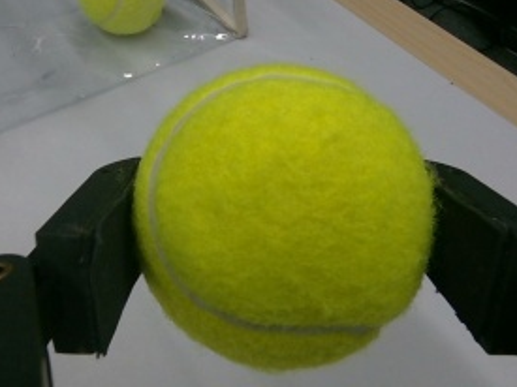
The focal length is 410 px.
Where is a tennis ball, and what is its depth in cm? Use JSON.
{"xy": [284, 183], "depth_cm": 7.0}
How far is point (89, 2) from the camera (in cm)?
30.4
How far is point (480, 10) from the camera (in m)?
1.575
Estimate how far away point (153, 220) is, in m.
0.077
